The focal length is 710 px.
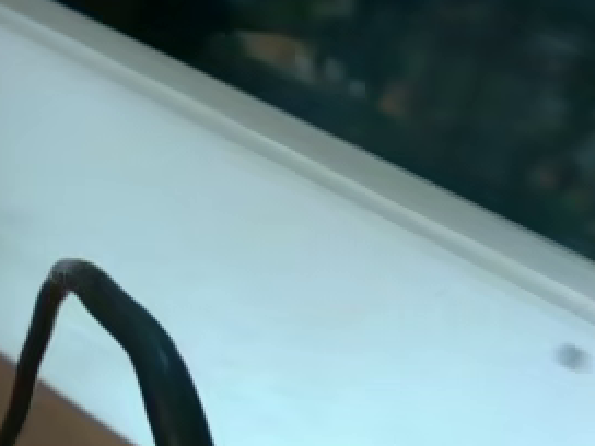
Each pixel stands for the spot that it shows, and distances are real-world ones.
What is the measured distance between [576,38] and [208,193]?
1.080 ft

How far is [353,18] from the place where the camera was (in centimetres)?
66.8

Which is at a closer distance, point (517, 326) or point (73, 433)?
point (517, 326)

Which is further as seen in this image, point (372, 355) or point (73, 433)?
point (73, 433)

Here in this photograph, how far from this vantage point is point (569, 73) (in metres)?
0.61

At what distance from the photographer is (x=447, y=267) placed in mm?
589

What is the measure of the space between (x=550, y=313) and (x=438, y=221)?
0.362 feet

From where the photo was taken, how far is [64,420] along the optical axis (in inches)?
29.41

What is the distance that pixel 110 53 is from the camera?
0.67 metres

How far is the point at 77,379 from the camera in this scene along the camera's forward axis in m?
0.77

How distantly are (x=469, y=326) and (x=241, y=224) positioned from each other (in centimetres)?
21.5

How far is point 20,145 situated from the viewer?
720 millimetres

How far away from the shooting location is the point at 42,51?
682 mm

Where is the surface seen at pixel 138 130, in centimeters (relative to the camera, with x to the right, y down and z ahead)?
(-15.0, -8.7, 66.3)

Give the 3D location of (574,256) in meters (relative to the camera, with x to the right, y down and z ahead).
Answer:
(0.218, 0.028, 0.591)

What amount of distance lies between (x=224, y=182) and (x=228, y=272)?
0.09 meters

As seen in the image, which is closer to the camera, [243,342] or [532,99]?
[532,99]

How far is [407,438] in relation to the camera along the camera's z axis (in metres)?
0.64

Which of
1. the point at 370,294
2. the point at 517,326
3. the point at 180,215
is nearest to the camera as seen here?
the point at 517,326

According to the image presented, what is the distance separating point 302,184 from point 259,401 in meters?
0.22

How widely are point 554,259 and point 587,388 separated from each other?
10.3cm

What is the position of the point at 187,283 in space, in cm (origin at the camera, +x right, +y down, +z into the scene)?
(-10.8, 5.9, 68.3)

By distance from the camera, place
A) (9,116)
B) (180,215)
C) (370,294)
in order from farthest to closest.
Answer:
(9,116), (180,215), (370,294)
